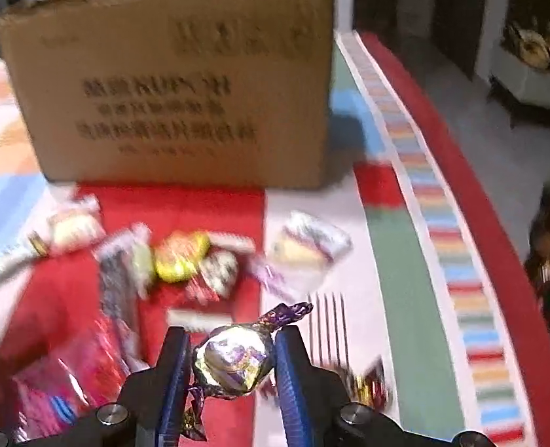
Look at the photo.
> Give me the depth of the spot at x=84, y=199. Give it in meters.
The camera is 0.292 m from the spot at x=84, y=199.
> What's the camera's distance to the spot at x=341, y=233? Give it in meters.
About 0.266 m from the camera.
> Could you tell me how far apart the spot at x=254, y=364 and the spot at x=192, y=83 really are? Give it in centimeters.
Roughly 18.8 cm in a straight line.
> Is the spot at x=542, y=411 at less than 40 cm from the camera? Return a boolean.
true
